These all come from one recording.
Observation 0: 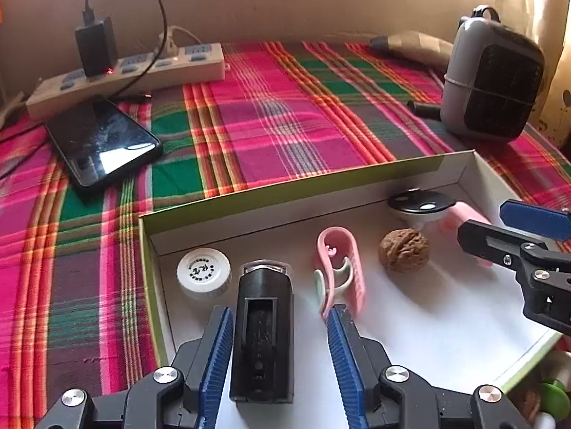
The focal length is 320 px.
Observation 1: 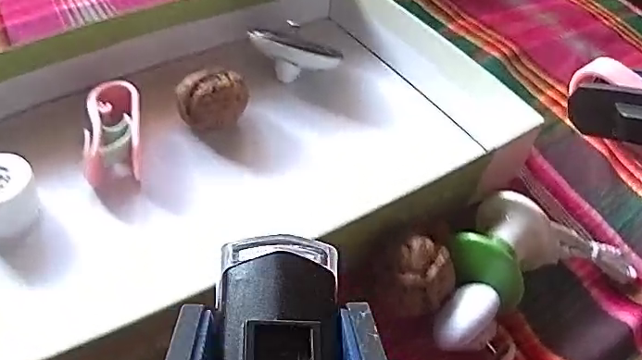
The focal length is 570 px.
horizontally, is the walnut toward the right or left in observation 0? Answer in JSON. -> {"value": "right"}
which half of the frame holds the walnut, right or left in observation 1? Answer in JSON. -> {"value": "left"}
